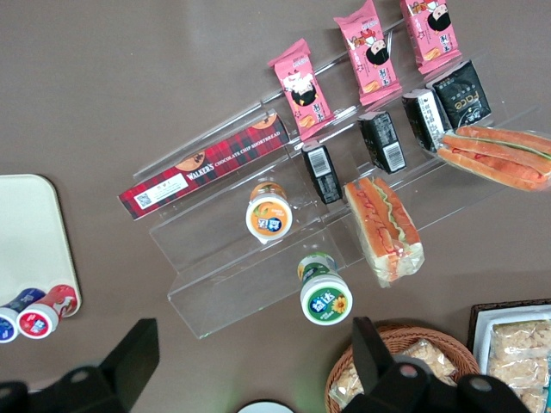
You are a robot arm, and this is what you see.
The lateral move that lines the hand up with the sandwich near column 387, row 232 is 119 millimetres right.
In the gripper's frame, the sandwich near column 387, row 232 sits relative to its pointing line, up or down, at 4 millimetres up.
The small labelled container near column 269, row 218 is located 240 millimetres from the end effector's fingertips.
